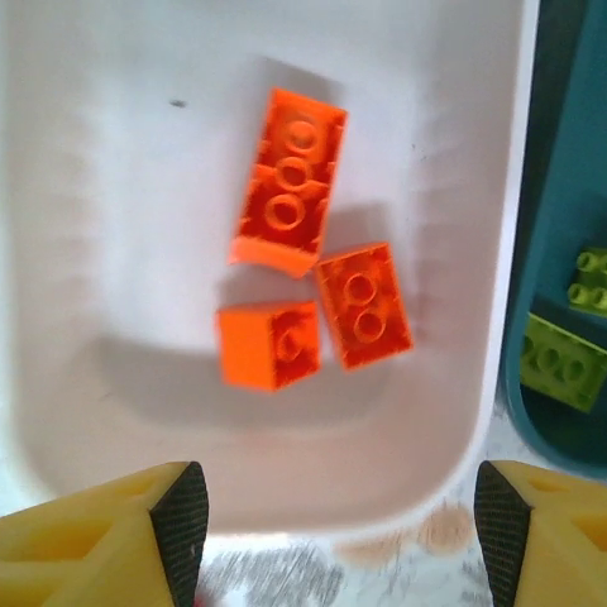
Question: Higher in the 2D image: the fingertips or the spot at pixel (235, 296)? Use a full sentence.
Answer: In the 2D image, the spot at pixel (235, 296) appears higher than the fingertips.

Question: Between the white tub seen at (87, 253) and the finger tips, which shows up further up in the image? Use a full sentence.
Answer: The white tub seen at (87, 253) is further up in the image.

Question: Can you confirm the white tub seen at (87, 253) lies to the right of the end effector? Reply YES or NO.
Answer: NO

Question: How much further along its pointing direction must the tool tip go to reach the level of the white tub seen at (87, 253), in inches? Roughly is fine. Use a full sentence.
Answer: In the pointing direction, the distance still to close between the jaws and the white tub seen at (87, 253) is 5 in.

